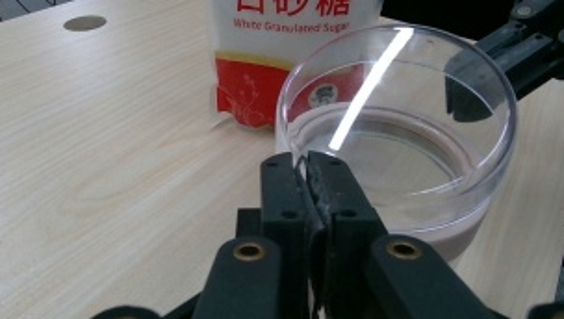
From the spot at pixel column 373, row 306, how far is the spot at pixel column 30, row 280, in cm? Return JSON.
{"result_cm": 19.8}
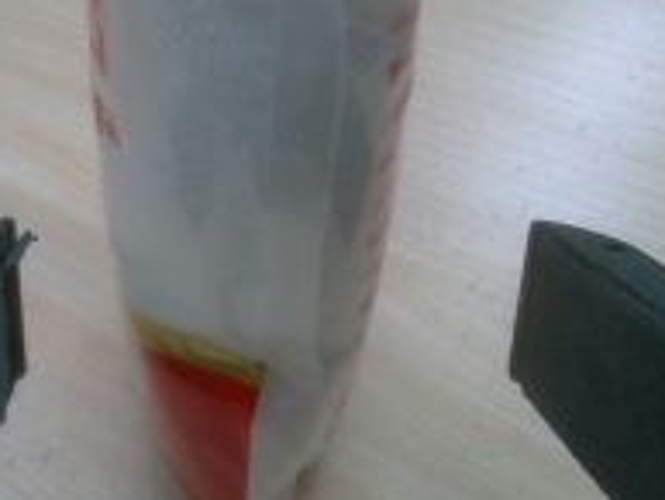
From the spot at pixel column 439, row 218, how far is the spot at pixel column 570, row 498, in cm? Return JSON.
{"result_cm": 8.7}
